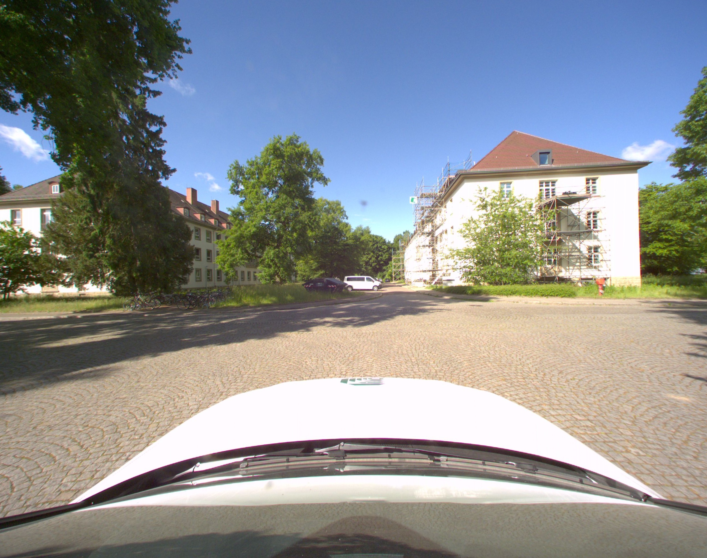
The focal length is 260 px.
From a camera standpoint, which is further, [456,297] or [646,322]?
[456,297]

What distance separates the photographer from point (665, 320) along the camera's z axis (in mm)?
8097

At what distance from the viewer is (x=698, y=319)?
828 cm

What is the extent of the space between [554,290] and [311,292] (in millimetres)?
16903

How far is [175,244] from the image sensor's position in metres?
25.9

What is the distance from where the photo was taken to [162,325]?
10.1 metres

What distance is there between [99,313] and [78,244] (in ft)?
24.5

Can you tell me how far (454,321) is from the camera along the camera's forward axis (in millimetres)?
8945

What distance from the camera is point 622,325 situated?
760cm

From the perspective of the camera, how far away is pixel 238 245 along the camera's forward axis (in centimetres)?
3668

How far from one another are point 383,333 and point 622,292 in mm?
17079

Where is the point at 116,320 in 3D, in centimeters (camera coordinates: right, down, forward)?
(-1119, 196, 1222)

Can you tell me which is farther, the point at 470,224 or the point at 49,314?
the point at 470,224

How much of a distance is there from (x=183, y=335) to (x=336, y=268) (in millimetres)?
45780

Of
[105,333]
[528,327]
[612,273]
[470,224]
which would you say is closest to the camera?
[528,327]

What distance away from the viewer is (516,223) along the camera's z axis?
2048cm

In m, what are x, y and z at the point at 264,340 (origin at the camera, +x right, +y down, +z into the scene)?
(-2.42, 1.59, 6.81)

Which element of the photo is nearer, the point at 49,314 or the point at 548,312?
the point at 548,312

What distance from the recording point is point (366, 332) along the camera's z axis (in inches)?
288

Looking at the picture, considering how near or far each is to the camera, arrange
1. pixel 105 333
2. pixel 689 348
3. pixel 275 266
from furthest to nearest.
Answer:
pixel 275 266, pixel 105 333, pixel 689 348

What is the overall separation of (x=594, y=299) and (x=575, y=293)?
47.0 inches

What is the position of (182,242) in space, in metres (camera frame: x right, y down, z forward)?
(-17.39, -3.46, 26.14)

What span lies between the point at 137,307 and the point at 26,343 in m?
10.3
